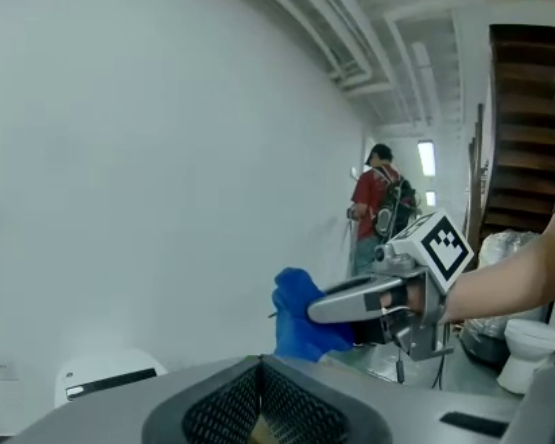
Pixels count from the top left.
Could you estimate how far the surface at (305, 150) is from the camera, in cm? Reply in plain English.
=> The z-distance from the camera to the surface at (305, 150) is 146.0 centimeters.
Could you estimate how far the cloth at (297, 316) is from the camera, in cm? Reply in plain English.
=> The z-distance from the camera to the cloth at (297, 316) is 21.3 centimeters.
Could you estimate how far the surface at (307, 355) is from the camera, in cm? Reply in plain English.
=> The z-distance from the camera to the surface at (307, 355) is 19.2 centimeters.
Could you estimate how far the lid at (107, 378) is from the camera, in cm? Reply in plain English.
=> The z-distance from the camera to the lid at (107, 378) is 39.5 centimeters.
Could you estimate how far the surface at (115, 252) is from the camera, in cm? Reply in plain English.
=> The z-distance from the camera to the surface at (115, 252) is 62.1 centimeters.
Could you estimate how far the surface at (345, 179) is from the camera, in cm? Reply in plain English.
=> The z-distance from the camera to the surface at (345, 179) is 195.3 centimeters.
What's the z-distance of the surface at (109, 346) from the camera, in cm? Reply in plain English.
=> The surface at (109, 346) lies at roughly 56.1 centimeters from the camera.
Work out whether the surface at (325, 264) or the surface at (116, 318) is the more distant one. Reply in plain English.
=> Checking the surface at (325, 264) against the surface at (116, 318), the farther from the camera turns out to be the surface at (325, 264).
